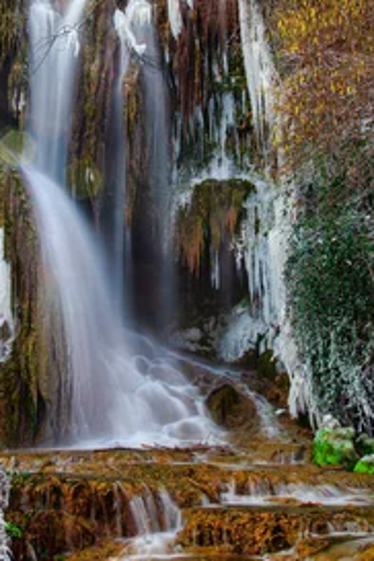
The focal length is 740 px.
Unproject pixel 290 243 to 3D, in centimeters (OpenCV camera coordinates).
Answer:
(138, -51, 1009)

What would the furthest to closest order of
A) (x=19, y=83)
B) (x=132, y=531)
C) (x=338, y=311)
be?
(x=19, y=83), (x=338, y=311), (x=132, y=531)

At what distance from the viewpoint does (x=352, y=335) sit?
907 cm

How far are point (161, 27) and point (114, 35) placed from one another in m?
0.91

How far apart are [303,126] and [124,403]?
175 inches

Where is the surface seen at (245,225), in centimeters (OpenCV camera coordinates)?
(88, -85, 1131)

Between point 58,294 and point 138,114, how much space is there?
3.41m

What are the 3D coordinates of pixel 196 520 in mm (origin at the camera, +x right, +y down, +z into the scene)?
(60, 1798, 5800)

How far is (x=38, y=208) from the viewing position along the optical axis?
10.2 m

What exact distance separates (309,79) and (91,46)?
373 cm

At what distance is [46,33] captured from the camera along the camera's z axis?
11557 millimetres

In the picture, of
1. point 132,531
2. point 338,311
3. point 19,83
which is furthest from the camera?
point 19,83

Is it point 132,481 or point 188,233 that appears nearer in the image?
point 132,481

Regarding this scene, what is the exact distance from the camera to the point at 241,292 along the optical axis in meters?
12.4

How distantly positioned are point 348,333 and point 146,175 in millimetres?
4369

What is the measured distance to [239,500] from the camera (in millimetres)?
6492

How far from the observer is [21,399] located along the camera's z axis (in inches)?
358

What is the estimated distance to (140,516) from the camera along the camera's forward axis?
5978mm

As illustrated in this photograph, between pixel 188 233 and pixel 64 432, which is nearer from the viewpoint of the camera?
pixel 64 432

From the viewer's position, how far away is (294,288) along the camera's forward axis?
9.68 meters

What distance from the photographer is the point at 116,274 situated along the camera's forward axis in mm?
11719

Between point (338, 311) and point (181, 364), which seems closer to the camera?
point (338, 311)

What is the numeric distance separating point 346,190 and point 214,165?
10.3 feet
